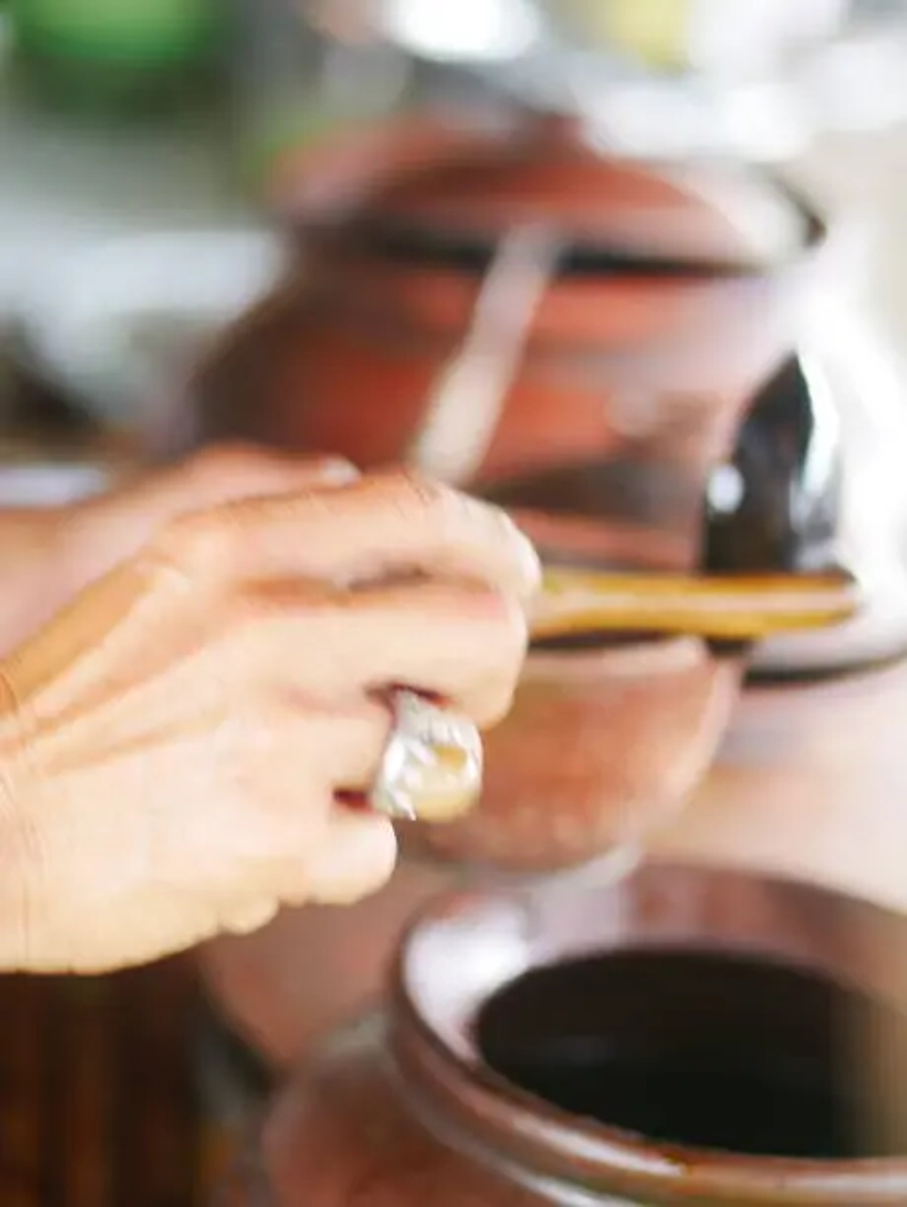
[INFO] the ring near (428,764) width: 2.3 cm
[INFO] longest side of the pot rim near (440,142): 15.3 cm
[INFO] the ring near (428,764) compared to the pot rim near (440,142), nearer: the ring
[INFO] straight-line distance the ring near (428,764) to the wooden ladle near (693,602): 7.0 cm
